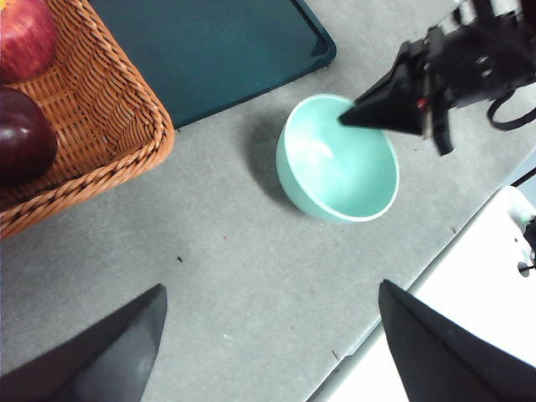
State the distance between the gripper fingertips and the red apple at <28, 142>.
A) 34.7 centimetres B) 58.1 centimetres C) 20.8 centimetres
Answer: C) 20.8 centimetres
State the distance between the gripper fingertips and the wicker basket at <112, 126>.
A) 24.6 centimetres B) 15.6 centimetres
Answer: A) 24.6 centimetres
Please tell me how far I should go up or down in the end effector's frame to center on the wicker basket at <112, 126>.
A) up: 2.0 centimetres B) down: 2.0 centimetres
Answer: A) up: 2.0 centimetres
